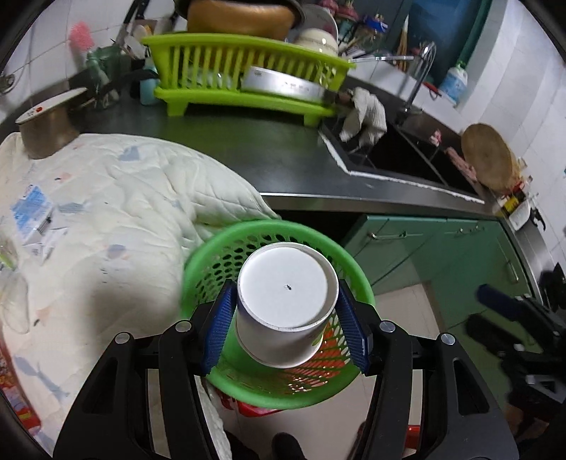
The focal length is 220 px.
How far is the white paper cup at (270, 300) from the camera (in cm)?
11.0
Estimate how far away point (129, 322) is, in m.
0.14
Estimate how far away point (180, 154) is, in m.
0.27
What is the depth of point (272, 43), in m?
0.27
